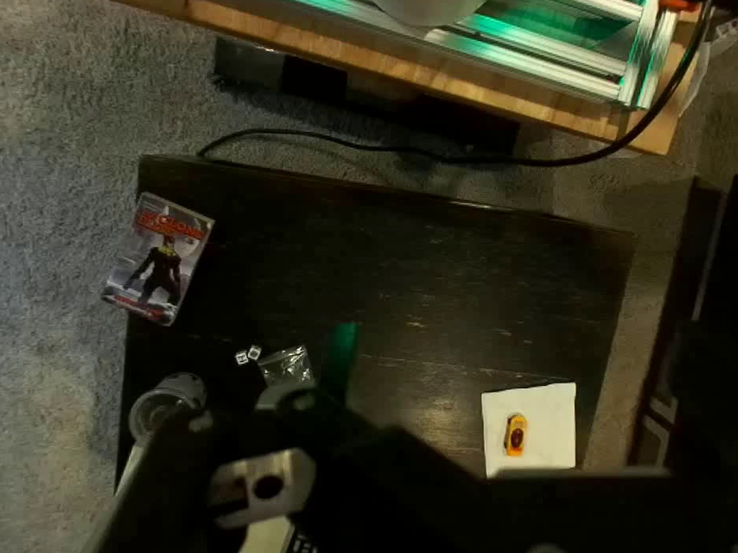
depth order the white napkin @ column 551, row 425 vs the spot at pixel column 28, row 139 - farther = The spot at pixel column 28, row 139
the DVD case @ column 159, row 259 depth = 92 cm
the spot at pixel column 456, row 219 depth (from camera) = 93 cm
